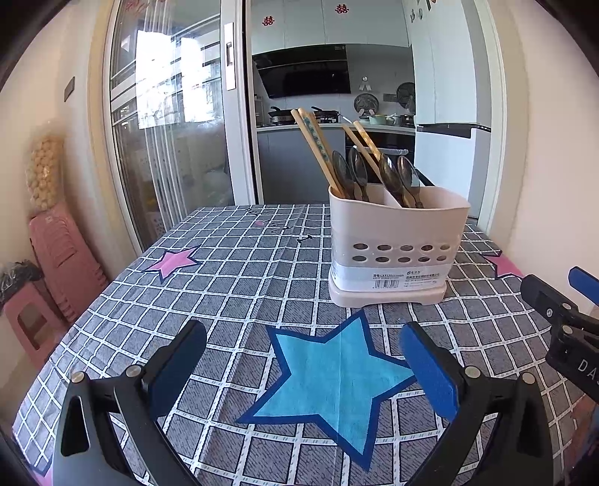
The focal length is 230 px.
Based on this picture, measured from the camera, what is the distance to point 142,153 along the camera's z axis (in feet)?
2.145

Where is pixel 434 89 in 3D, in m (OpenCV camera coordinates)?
(0.581, -0.734, 0.695)

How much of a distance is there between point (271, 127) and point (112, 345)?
2.026 metres

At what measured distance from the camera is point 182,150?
0.650 m

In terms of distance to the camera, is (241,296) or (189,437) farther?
(241,296)

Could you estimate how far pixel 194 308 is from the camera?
0.904 feet

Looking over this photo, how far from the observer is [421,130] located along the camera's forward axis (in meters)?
1.039

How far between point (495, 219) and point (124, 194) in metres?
1.300

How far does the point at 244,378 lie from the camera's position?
0.190 m

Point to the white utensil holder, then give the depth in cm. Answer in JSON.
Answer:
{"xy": [396, 239], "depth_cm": 21.5}

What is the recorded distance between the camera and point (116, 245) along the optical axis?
85.7 cm

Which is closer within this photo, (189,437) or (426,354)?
(426,354)

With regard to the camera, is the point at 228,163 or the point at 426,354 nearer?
the point at 426,354

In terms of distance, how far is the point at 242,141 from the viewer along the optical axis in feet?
1.775

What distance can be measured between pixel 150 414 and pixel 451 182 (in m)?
0.894

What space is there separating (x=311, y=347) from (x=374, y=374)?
0.227 ft

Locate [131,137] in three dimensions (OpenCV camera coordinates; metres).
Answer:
(-0.660, -0.459, 0.620)

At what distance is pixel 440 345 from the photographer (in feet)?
0.662
